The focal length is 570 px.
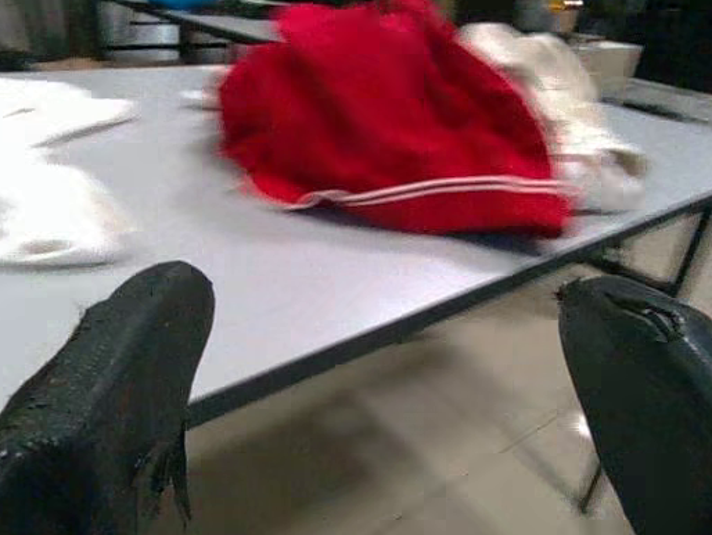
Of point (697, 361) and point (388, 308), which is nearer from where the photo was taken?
point (697, 361)

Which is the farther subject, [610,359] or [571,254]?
[571,254]

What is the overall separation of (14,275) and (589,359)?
13.19 inches

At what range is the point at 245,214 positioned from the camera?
0.429 meters

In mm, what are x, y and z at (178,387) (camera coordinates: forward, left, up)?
(84, 27, -18)

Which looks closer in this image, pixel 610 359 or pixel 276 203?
pixel 610 359

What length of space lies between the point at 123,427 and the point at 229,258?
30.8 centimetres

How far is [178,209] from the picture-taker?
424mm

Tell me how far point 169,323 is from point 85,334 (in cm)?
1.2

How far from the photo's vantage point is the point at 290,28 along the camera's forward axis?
45.5 centimetres

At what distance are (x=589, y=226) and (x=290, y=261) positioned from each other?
0.832 ft

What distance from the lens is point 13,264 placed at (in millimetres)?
337

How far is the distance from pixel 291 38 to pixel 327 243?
0.565ft

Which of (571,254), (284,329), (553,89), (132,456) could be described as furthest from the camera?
(553,89)

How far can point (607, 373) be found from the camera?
0.085 m

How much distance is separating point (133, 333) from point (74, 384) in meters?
0.011

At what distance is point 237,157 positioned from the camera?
1.719ft

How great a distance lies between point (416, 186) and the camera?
1.338 ft

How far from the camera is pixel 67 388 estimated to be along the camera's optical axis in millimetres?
62

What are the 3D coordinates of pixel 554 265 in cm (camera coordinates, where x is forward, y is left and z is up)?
(42.2, -14.6, 0.2)

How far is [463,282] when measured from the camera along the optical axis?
1.226 feet

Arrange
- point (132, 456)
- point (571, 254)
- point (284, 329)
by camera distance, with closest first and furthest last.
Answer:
point (132, 456) → point (284, 329) → point (571, 254)

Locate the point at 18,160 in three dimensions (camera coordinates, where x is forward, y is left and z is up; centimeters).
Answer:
(39.7, 24.2, 7.7)
